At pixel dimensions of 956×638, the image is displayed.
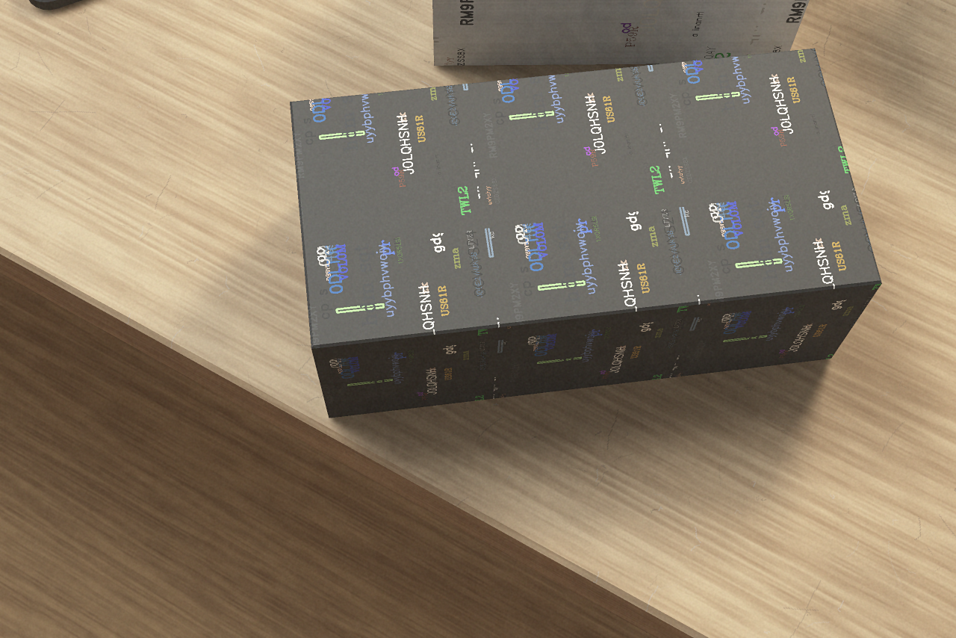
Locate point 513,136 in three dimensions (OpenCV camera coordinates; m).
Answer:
(0.012, -0.061, 0.442)

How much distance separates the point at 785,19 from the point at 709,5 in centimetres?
3.2

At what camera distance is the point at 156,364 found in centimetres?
116.8

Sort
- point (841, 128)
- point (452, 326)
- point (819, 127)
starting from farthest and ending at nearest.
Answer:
point (841, 128) → point (819, 127) → point (452, 326)

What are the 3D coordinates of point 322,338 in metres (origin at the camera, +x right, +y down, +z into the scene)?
(-0.048, 0.006, 0.411)

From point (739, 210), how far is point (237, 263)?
0.186 m

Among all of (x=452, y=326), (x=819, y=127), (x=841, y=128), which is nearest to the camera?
(x=452, y=326)

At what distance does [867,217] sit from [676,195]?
110mm

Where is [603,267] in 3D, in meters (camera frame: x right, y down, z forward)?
(0.040, -0.016, 0.423)

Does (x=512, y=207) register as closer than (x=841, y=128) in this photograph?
Yes

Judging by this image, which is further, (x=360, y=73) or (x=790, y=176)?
(x=360, y=73)

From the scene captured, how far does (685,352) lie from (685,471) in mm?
42

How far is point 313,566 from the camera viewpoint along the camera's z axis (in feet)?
3.596

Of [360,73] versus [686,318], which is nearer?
[686,318]

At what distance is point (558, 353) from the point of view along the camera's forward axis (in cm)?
44.1

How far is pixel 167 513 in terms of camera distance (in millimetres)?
1113

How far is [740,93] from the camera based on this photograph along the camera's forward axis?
45.1cm

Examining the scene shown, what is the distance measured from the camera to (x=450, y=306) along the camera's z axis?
41.6cm

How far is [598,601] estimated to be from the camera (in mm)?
466

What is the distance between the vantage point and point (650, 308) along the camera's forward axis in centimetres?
41.7

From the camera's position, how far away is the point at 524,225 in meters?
0.429

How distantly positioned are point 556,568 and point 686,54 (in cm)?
21.1

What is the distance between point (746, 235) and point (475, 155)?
0.093 metres
